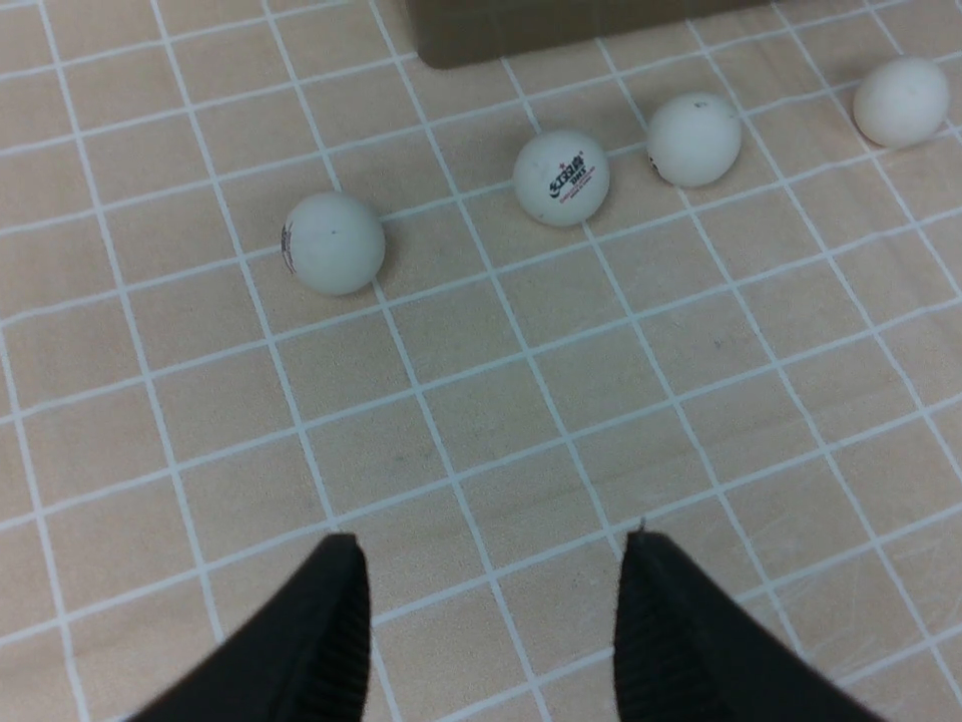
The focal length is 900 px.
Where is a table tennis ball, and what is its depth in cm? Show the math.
Location: (560, 166)
Edge pixels: (561, 130), (561, 227)
Apparent span = 227 - 130 = 97 px
Real span ~ 3.8 cm
Depth = focal length * real span / apparent span = 900 * 3.8 / 97 = 35.3 cm
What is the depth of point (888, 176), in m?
0.419
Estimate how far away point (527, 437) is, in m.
0.353
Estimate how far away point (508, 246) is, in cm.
38.7
